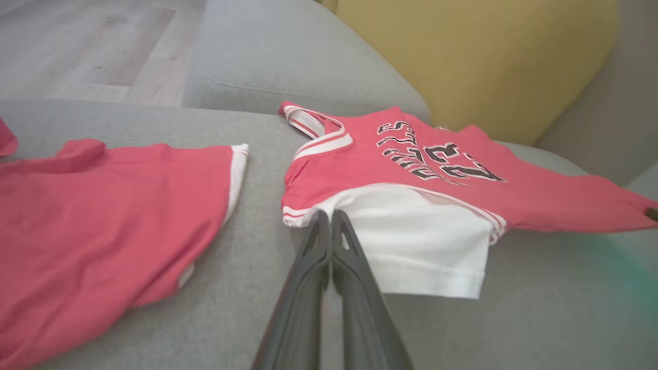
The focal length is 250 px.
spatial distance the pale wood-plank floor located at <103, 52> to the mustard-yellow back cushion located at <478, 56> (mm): 1454
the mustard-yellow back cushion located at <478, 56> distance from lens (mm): 553
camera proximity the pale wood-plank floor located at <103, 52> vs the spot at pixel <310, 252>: spot at pixel <310, 252>
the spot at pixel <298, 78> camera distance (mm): 491
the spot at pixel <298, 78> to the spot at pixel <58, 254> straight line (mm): 458
